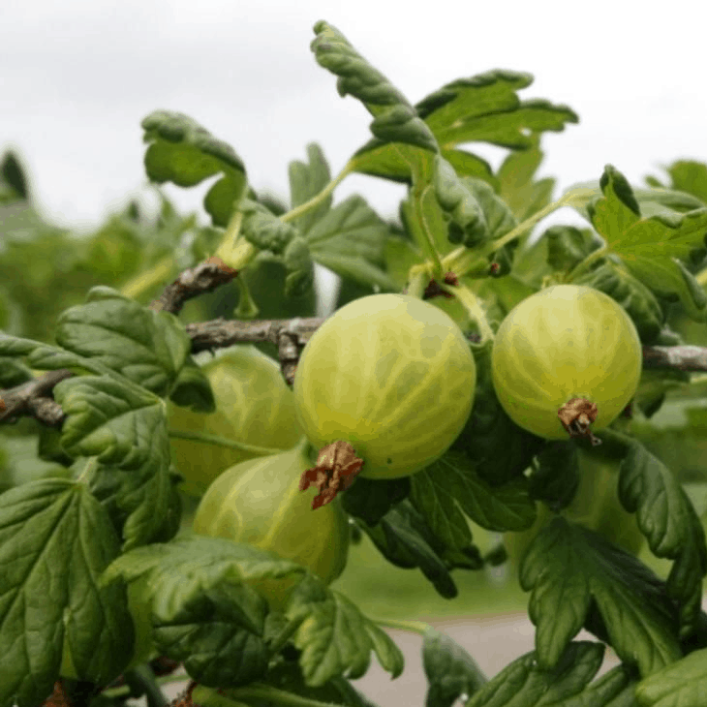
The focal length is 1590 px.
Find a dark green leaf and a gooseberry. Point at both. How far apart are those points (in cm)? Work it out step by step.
Dark green leaf: pixel (664, 523), depth ≈ 18.2 cm
Gooseberry: pixel (385, 384), depth ≈ 16.8 cm
Difference in the image plane ≈ 3.5 cm
Depth difference = 18.2 - 16.8 = 1.4 cm
Total distance = √(difference in the image plane² + depth difference²) = √(3.5² + 1.4²) = 3.8 cm
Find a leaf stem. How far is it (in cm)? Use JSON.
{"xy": [220, 442], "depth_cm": 19.1}
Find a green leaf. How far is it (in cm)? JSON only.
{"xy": [472, 123], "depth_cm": 20.8}
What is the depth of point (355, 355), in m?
0.169
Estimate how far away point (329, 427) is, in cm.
17.0
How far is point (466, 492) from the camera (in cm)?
19.0
